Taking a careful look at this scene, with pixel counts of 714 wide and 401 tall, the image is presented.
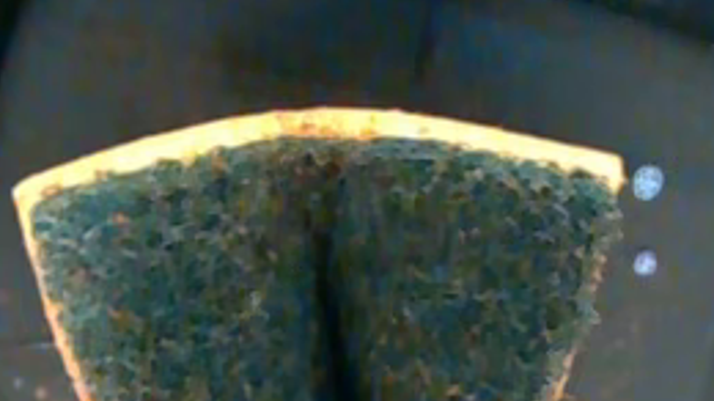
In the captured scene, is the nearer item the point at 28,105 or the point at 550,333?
the point at 550,333

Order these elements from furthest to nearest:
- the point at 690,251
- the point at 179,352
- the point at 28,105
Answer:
the point at 690,251 > the point at 28,105 > the point at 179,352

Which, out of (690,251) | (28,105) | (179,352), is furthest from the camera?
(690,251)

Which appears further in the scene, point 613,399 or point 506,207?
point 613,399

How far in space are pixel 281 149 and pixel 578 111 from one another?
13.3cm

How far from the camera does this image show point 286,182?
78 mm

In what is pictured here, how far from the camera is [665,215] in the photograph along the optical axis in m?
0.20

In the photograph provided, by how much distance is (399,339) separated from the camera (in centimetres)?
7.6

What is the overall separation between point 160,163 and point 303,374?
0.071 ft

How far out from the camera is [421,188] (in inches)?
3.04

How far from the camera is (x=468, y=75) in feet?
0.64

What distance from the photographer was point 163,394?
2.87 inches

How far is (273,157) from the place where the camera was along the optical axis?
0.08 m

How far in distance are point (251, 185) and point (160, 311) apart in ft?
0.04

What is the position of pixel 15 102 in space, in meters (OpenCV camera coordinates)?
(-0.067, -0.019, 0.176)

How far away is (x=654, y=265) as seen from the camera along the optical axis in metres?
0.20

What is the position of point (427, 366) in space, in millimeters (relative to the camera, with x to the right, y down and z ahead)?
(6, 14, 76)

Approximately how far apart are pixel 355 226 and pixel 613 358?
13.3 centimetres

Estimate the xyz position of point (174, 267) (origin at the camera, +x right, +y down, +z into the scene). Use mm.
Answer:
(-15, 6, 74)

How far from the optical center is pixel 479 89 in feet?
0.64
